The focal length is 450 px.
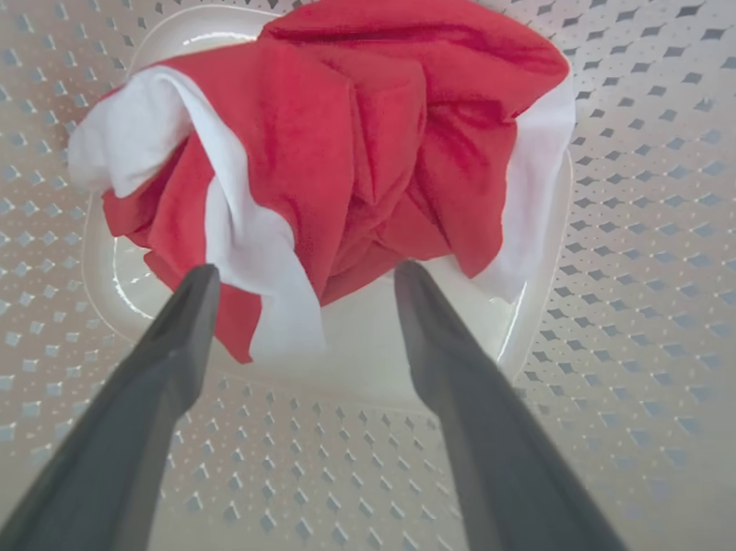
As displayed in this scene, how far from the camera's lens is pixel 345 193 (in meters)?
0.17

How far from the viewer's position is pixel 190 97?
5.80 inches

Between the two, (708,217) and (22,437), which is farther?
(708,217)

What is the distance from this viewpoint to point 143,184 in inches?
7.13

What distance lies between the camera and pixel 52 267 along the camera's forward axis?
0.18 meters

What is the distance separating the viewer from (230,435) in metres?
0.20

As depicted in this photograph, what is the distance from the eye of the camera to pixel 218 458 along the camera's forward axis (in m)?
0.18

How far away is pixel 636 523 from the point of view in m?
0.19

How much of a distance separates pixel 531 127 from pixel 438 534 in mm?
199

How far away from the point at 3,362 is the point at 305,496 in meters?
0.12

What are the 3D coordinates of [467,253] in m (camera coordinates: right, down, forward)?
(0.052, -0.012, 0.247)

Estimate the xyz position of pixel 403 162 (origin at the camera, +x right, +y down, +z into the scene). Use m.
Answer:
(0.014, -0.046, 0.185)

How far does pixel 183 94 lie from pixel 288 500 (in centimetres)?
15.7

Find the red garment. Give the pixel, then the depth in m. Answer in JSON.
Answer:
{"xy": [366, 115], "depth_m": 0.175}

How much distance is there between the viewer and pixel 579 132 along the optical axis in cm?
24.9

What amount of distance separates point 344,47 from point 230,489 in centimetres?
18.7

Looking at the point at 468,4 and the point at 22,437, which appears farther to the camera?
the point at 468,4

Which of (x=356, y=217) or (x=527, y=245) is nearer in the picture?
(x=356, y=217)
